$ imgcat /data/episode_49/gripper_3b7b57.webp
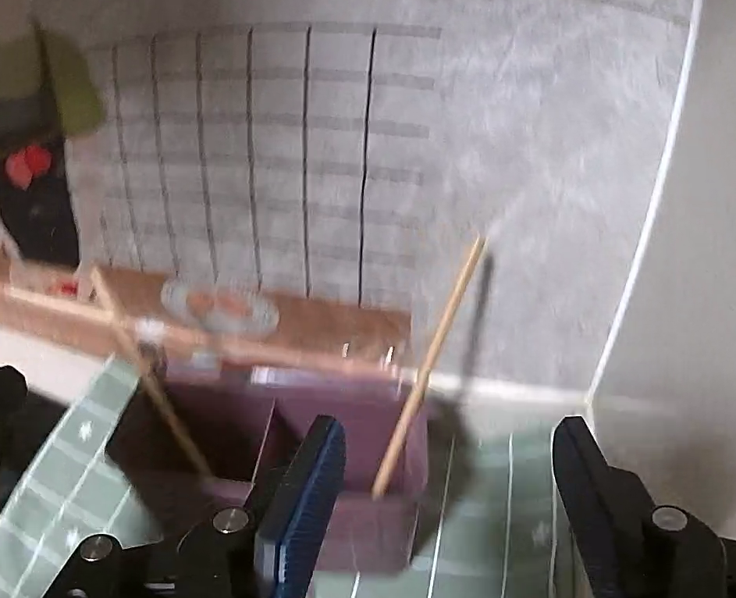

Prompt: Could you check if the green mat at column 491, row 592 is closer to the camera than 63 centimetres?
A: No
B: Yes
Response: B

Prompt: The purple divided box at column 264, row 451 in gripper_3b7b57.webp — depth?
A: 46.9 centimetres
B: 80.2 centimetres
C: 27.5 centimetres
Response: C

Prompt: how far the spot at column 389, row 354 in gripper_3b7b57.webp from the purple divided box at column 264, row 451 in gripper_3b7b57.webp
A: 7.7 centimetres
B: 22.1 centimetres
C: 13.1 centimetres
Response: C

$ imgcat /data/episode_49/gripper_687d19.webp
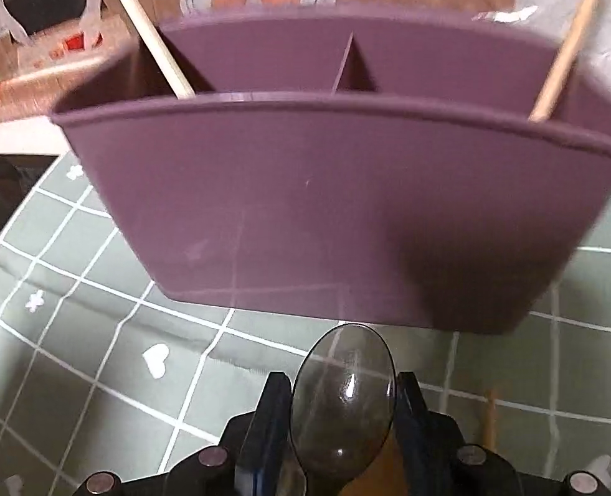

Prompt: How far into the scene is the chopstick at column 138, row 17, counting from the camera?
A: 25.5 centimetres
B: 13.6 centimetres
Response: B

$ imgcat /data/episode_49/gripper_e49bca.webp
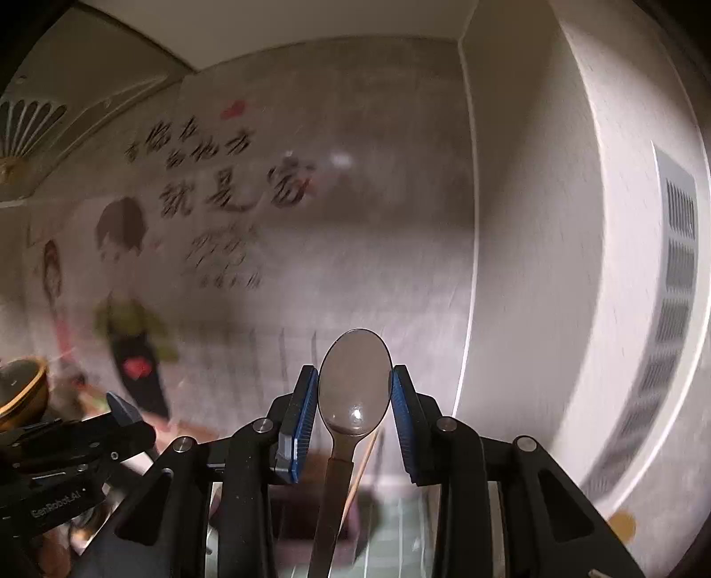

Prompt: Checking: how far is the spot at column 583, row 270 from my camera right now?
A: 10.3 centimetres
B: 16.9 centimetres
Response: A

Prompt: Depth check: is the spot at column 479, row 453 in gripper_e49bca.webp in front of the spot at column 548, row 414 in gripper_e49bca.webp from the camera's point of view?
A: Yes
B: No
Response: A

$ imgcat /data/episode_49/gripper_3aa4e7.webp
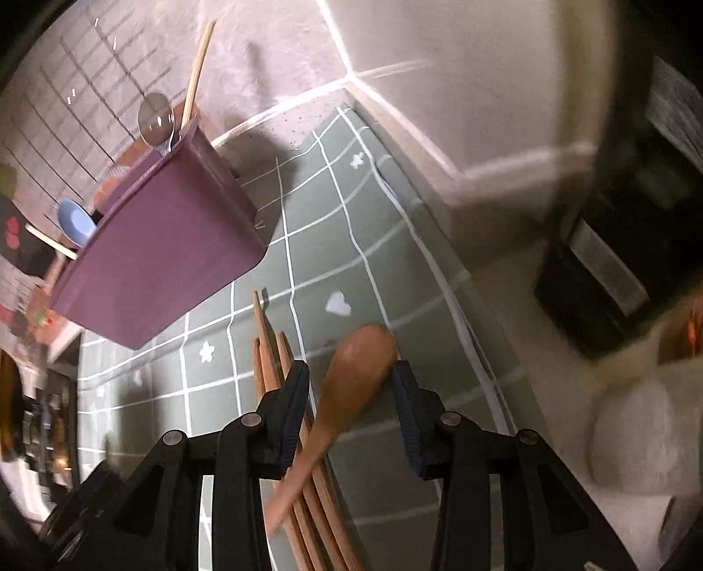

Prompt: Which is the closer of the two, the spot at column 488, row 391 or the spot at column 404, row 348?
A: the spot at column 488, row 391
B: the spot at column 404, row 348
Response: A

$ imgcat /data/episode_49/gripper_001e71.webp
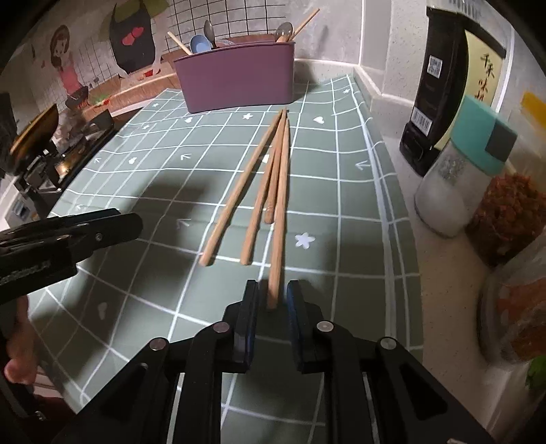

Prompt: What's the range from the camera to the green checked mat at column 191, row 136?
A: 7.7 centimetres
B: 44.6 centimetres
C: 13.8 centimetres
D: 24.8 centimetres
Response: D

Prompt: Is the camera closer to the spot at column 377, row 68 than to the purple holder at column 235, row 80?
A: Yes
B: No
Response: A

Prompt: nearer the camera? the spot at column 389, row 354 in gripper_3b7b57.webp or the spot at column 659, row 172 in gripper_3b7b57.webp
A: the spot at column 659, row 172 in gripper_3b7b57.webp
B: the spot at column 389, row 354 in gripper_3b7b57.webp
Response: A

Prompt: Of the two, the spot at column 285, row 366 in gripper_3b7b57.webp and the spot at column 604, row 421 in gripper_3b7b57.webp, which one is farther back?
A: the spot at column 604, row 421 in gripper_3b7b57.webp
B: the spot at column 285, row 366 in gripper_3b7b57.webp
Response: B

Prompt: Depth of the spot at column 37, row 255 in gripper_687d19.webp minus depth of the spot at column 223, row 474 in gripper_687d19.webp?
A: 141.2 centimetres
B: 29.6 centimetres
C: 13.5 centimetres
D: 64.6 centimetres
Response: C

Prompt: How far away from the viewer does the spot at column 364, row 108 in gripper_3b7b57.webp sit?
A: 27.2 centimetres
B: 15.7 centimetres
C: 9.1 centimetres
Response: A

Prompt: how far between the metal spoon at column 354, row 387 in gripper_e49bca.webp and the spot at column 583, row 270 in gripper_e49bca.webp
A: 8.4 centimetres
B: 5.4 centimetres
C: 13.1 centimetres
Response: C

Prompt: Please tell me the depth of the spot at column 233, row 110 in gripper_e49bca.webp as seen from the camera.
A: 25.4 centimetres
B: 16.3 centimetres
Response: A

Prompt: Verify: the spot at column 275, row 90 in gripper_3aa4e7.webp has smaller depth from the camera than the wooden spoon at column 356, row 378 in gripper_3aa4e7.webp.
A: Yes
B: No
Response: B

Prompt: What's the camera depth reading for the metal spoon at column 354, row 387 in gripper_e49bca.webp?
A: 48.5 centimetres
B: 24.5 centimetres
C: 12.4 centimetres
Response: C

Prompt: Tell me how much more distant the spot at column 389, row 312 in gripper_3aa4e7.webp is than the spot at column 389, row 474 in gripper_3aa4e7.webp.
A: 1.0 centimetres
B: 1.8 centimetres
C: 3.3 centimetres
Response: C

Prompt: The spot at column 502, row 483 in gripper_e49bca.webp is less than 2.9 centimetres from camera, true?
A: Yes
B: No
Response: B

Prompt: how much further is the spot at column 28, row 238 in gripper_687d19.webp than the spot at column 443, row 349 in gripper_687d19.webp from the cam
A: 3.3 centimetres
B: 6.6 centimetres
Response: B

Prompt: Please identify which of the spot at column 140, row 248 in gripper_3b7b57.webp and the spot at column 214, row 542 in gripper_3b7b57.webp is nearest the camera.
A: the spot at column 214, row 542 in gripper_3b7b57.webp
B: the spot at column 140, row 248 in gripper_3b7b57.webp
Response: A

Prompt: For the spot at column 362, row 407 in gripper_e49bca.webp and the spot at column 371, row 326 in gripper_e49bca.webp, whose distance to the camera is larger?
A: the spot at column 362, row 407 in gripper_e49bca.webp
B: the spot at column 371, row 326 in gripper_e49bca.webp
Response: B

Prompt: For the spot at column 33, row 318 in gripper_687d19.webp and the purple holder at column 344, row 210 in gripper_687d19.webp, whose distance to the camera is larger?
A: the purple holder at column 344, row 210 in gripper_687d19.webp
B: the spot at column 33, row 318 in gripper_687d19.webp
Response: B

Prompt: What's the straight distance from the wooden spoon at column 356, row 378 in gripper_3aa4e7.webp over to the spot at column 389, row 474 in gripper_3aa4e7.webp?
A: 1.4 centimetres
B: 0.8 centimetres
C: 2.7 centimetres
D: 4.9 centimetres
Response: D

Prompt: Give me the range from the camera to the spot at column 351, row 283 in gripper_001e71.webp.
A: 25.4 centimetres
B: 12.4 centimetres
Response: B

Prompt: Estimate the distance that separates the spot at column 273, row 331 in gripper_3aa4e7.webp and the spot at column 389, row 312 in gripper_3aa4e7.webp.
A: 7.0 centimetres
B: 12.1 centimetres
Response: A

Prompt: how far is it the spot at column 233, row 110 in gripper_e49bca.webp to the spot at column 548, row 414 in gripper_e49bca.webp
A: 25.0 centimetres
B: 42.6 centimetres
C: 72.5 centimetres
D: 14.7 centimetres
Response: B

